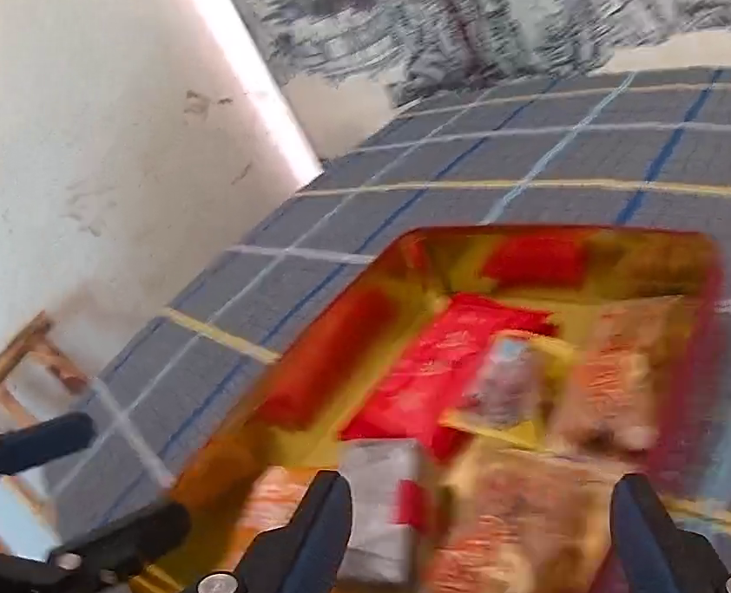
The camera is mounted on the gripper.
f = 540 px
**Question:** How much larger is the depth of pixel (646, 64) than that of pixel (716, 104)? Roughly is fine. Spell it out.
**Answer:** twenty-four centimetres

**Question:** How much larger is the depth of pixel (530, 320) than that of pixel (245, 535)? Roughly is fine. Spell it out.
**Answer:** six centimetres

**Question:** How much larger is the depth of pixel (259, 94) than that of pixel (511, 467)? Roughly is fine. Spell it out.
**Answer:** ninety-eight centimetres

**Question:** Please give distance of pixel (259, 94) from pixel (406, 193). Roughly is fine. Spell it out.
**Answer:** eighty-one centimetres

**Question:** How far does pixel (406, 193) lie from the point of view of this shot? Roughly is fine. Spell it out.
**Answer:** forty-nine centimetres

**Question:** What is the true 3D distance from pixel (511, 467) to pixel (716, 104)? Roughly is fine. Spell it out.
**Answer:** forty centimetres

